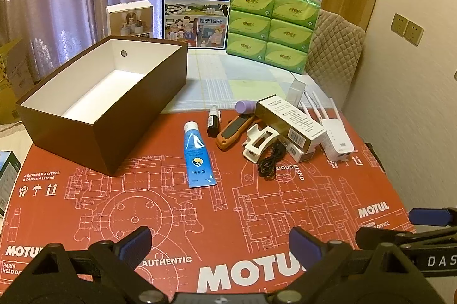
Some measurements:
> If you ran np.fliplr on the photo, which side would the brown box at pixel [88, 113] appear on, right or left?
Right.
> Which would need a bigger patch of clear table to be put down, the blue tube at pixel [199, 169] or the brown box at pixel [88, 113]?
The brown box.
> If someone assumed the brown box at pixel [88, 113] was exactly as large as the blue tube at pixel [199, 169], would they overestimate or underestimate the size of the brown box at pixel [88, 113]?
Underestimate.
